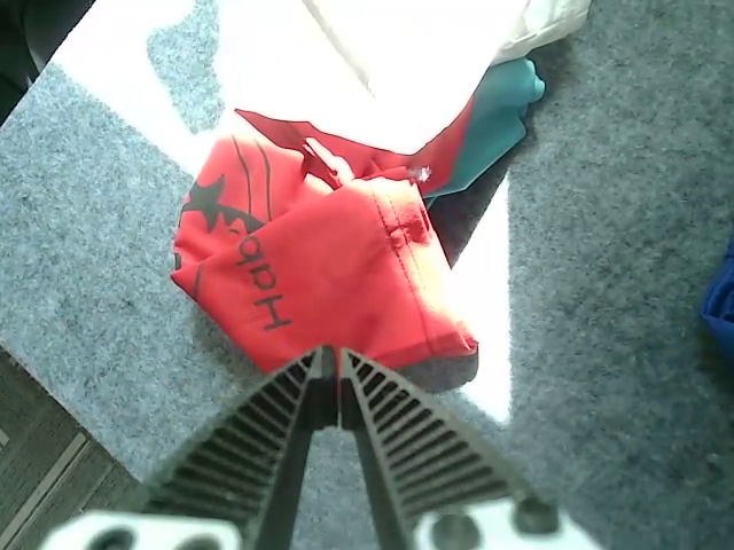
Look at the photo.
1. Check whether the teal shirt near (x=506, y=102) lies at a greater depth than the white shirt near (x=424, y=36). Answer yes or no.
yes
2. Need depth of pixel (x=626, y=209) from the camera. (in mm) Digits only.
284
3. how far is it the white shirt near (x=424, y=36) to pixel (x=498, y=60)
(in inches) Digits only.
2.0
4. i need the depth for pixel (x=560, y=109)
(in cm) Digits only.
29.7
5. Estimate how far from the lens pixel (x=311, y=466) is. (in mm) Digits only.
297
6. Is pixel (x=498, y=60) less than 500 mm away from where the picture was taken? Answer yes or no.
yes
